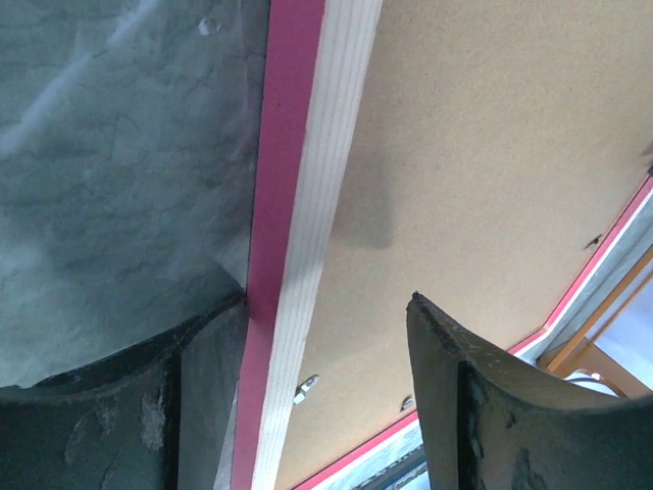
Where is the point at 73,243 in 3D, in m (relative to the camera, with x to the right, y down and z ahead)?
(-0.059, 0.000, 0.104)

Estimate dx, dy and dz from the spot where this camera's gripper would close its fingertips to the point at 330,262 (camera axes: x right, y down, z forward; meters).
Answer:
(0.002, -0.012, 0.004)

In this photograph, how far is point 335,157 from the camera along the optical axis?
0.374ft

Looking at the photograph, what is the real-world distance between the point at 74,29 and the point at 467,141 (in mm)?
125

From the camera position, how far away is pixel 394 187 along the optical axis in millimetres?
150

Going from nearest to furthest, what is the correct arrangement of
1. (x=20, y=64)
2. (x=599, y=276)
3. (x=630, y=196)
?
(x=20, y=64), (x=630, y=196), (x=599, y=276)

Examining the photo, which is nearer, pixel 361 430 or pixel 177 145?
pixel 177 145

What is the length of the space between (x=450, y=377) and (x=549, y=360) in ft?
2.12

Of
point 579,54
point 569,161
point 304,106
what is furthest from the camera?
point 569,161

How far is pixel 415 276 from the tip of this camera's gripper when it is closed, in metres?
0.07

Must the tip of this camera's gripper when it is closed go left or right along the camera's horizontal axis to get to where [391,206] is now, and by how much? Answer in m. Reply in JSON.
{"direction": "right", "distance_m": 0.024}

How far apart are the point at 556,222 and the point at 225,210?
221mm

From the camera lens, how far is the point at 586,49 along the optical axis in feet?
0.55

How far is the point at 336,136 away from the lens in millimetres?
110

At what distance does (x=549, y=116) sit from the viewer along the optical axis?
183 mm

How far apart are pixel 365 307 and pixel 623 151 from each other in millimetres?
197

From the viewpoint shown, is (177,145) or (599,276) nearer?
(177,145)

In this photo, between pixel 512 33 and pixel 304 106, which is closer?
pixel 304 106

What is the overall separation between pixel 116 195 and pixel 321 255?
0.06m

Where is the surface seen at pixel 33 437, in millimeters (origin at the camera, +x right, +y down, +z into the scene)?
(-34, 22, 51)

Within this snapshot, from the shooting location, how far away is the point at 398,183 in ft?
0.49

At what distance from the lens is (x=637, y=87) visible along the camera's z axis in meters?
0.22

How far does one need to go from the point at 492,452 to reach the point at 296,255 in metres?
0.08

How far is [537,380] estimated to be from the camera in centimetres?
7.5

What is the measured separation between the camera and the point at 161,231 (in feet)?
0.38

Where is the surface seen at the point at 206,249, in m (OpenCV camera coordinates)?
(-0.035, 0.001, 0.129)

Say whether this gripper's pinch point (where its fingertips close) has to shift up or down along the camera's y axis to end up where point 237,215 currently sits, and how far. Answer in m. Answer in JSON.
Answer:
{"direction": "up", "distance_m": 0.027}
